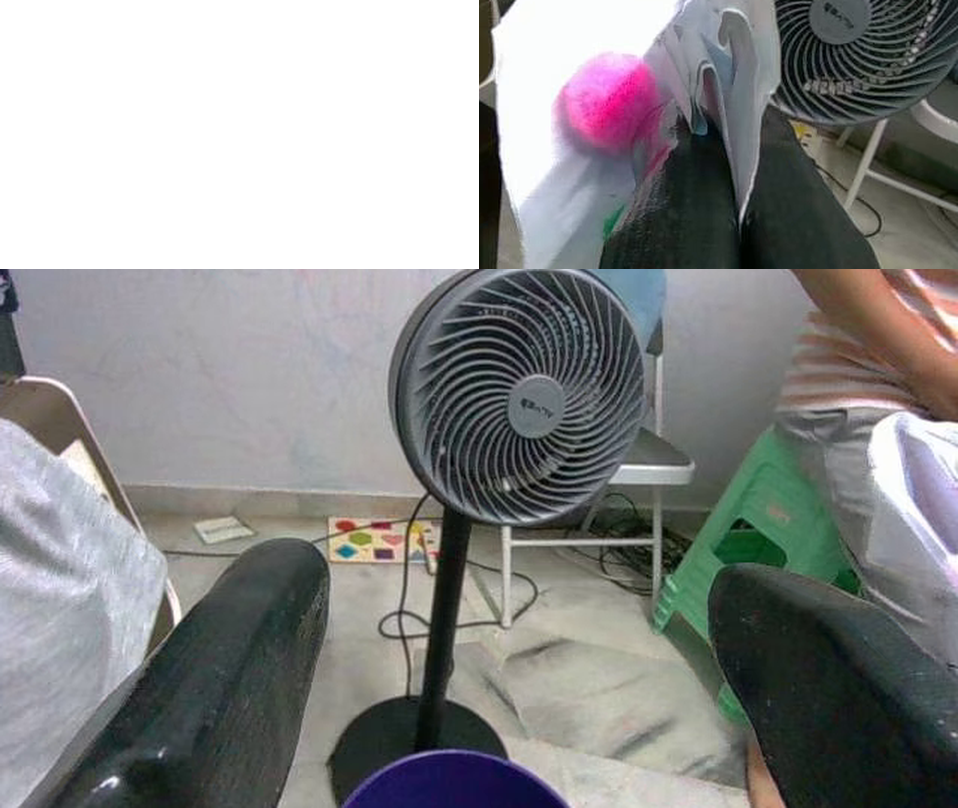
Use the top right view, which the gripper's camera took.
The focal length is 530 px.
A gripper closing on the pink pompom @ 608,102 needs an opening of about 2 centimetres.
The range from the camera to the pink pompom @ 608,102 is 11 centimetres.
